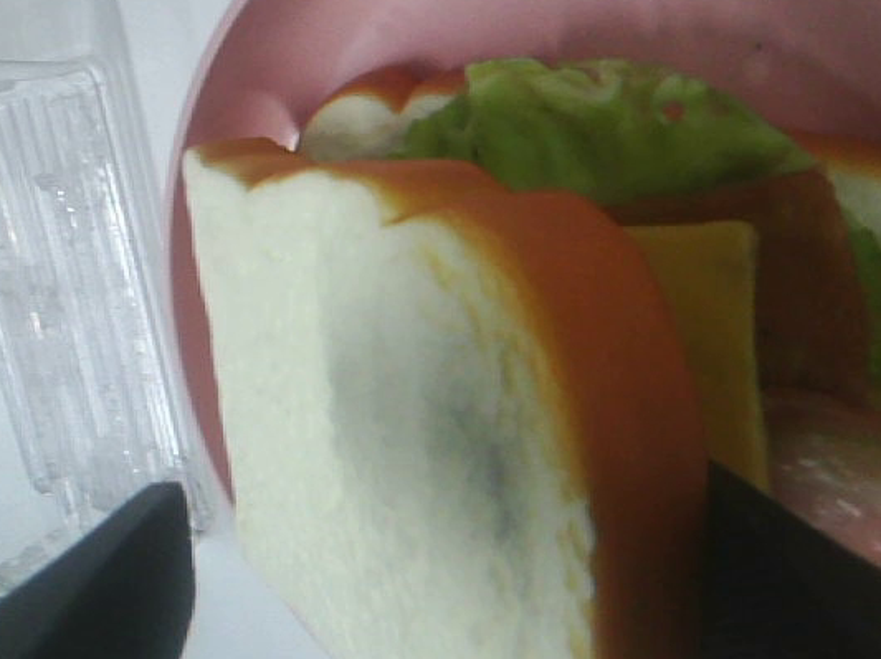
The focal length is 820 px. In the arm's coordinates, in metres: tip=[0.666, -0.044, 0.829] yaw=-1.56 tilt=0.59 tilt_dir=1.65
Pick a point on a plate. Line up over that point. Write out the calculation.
Plate: at (825, 35)
Going straight down, the gripper lands at: (445, 594)
Error right in the image ≈ 0.024 m
Error up in the image ≈ 0.071 m
Image right, in the arm's axes = (cos(yaw), sin(yaw)) = (cos(-1.56), sin(-1.56)) = (0.011, -1.000)
Image up, in the arm's axes = (-sin(yaw), cos(yaw)) = (1.000, 0.011)
Move = error right · image right + error up · image up = 0.024 · (0.011, -1.000) + 0.071 · (1.000, 0.011) = (0.071, -0.023) m
Goal = tip + move = (0.666, -0.044) + (0.071, -0.023) = (0.737, -0.067) m
Distance to move = √(0.071² + (-0.023)²) = 0.075 m
Lined up before moving (within 0.02 m)? 0.075 ≥ 0.02, so no
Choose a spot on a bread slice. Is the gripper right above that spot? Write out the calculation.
Bread slice: at (461, 403)
Going straight down, the gripper lands at: (445, 594)
Error right in the image ≈ 0.001 m
Error up in the image ≈ 0.031 m
Image right, in the arm's axes = (cos(yaw), sin(yaw)) = (cos(-1.56), sin(-1.56)) = (0.011, -1.000)
Image up, in the arm's axes = (-sin(yaw), cos(yaw)) = (1.000, 0.011)
Move = error right · image right + error up · image up = 0.001 · (0.011, -1.000) + 0.031 · (1.000, 0.011) = (0.031, -0.001) m
Goal = tip + move = (0.666, -0.044) + (0.031, -0.001) = (0.697, -0.045) m
Distance to move = √(0.031² + (-0.001)²) = 0.031 m
Lined up (within 0.02 m)? 0.031 ≥ 0.02, so no
